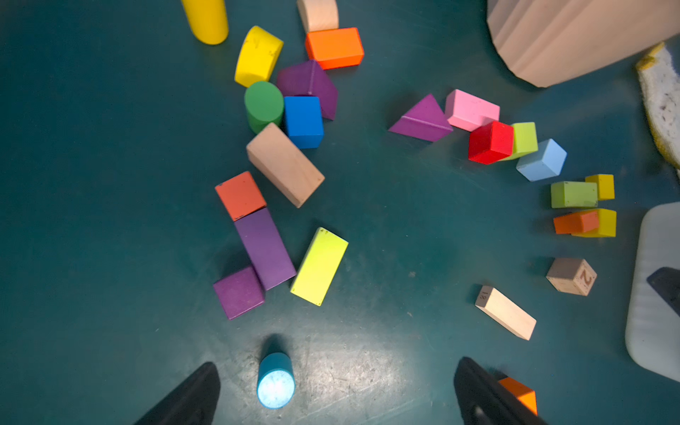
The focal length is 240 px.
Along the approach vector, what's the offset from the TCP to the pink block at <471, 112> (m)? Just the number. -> 0.22
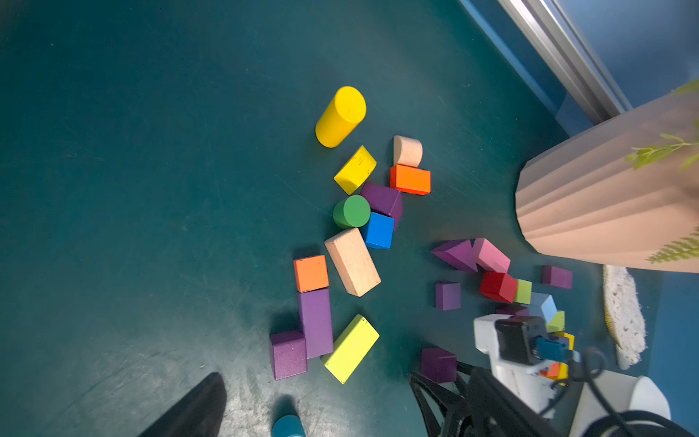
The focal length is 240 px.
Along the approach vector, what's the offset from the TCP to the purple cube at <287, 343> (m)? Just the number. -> 0.09
